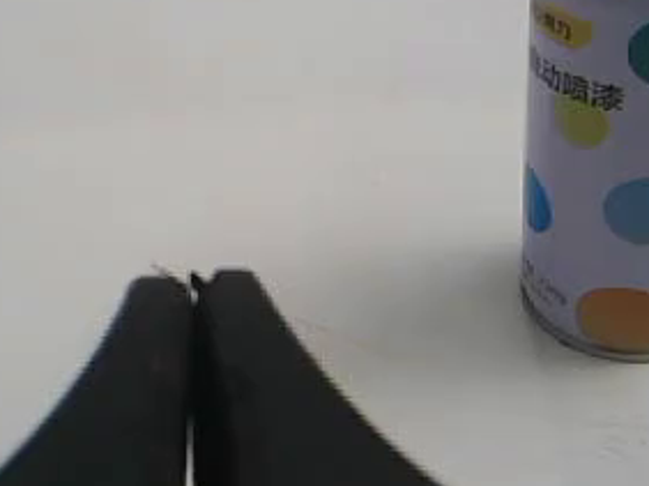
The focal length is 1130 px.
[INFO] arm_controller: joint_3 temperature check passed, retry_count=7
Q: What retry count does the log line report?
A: The log line reports a retry count of 7.
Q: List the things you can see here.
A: I can see a dark gripper, a colourfully spotted can and the pale surface it stands on.
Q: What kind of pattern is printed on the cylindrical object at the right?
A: It has rounded spots in several colours, including blue, orange and yellow-green, on a pale background.
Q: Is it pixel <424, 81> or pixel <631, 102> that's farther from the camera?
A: pixel <424, 81>
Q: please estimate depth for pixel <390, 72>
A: 50.2 centimeters
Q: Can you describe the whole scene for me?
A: A dark two-fingered gripper reaches in from the lower left over a plain, pale surface, with its fingertips close together. On the right stands a pale can with colourful spots and Chinese writing, partly cut off by the edge of the photo.
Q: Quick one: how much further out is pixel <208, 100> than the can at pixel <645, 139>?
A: 18.2 centimeters
